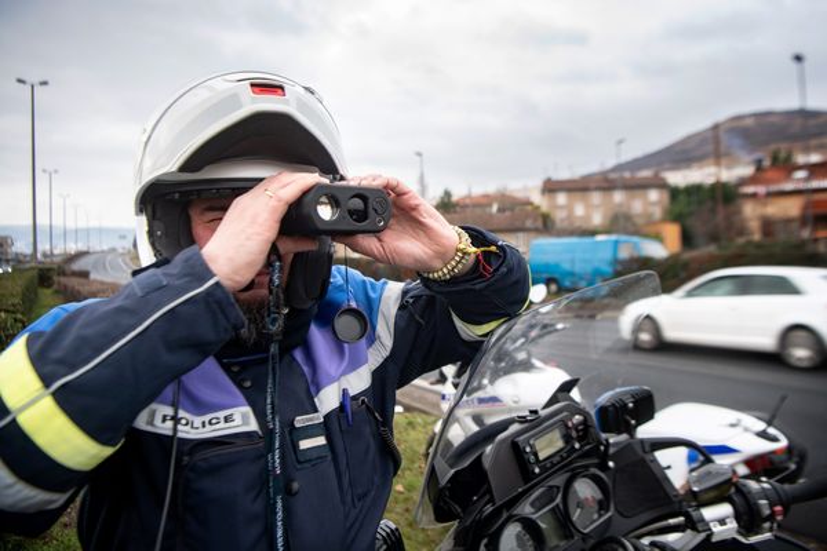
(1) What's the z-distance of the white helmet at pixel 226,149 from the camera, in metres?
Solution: 0.911
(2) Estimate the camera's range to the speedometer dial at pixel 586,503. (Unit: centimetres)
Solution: 100.2
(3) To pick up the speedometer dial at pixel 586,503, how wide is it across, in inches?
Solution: 3.1
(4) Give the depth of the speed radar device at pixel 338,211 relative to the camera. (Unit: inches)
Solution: 32.0
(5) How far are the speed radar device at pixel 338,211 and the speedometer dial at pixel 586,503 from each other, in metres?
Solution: 0.552
